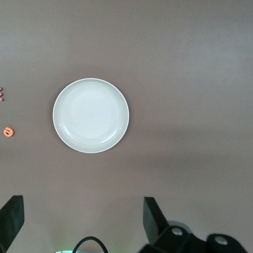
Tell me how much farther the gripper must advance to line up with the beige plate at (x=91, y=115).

395 millimeters

